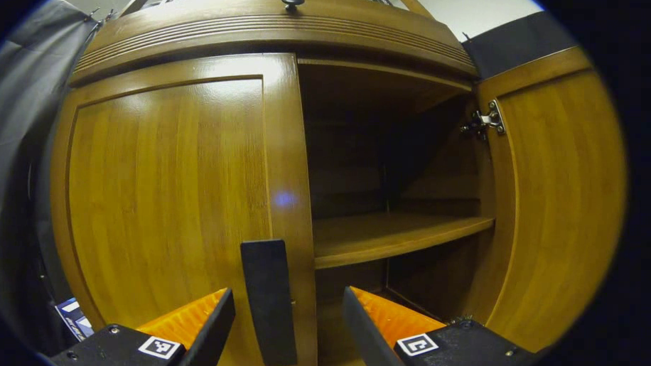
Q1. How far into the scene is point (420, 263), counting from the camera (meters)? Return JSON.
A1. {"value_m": 0.447}

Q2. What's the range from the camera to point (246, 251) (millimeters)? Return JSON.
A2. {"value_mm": 128}

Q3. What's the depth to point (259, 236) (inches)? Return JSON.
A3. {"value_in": 6.3}

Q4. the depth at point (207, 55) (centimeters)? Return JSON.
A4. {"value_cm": 15.8}

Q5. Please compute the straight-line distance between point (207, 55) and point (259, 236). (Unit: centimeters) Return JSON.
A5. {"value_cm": 19.0}

